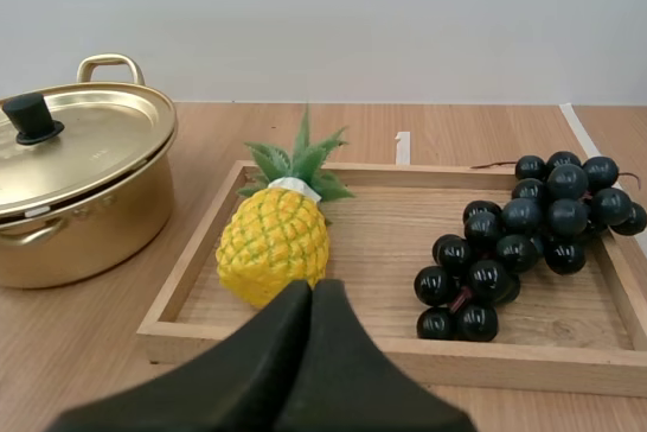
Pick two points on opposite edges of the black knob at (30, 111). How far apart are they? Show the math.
Real span ~ 3.0 cm
Endpoints: (23, 94), (43, 140)
Apparent span = sqrt((43 - 23)**2 + (140 - 94)**2) = 50 px
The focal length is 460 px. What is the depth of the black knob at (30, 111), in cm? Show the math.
Depth = focal length * real span / apparent span = 460 * 3.0 / 50 = 27.6 cm
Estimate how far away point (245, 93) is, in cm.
49.6
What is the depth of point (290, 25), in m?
0.449
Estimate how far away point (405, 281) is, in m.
0.276
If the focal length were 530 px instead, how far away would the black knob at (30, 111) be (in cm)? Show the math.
Depth = focal length * real span / apparent span = 530 * 3.0 / 50 = 31.8 cm
